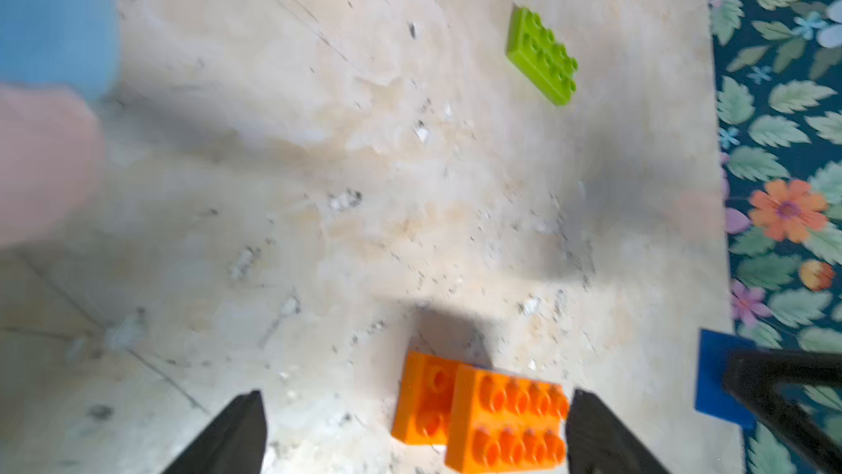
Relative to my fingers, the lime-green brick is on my right.
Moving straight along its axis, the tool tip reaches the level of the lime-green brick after 20.1cm.
